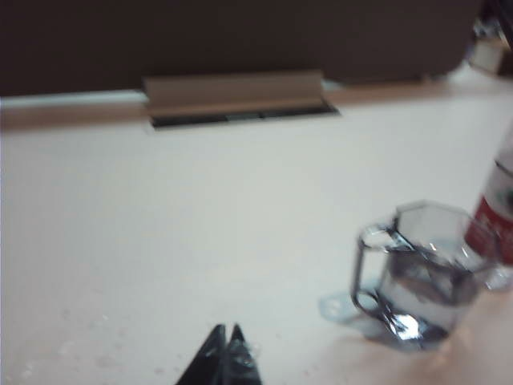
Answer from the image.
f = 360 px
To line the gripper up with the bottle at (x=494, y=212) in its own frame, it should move 230 mm to the right and 108 mm down.
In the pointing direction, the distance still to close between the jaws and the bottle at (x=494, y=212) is 239 mm.
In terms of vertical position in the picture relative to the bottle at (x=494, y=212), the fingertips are further down.
